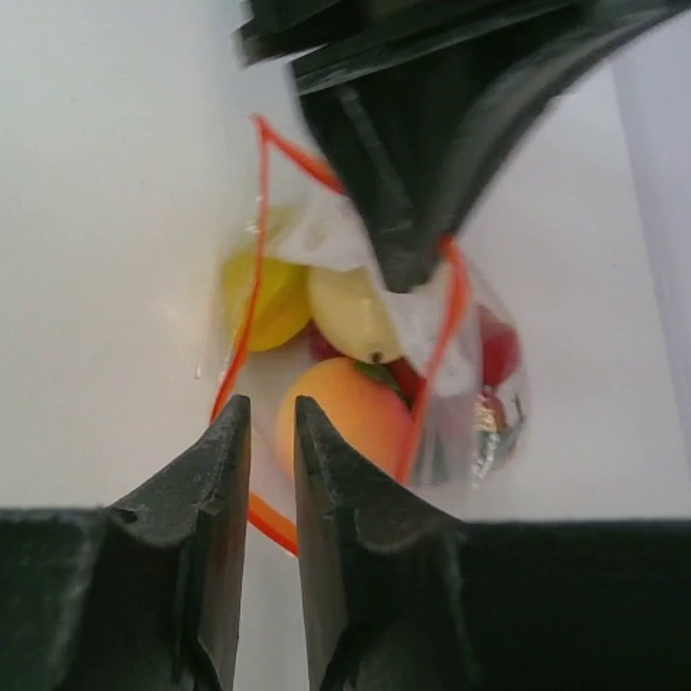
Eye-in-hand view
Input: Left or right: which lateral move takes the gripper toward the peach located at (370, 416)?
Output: right
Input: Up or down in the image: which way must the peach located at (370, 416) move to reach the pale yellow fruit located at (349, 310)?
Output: up
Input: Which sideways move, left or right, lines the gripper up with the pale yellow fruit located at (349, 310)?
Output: right
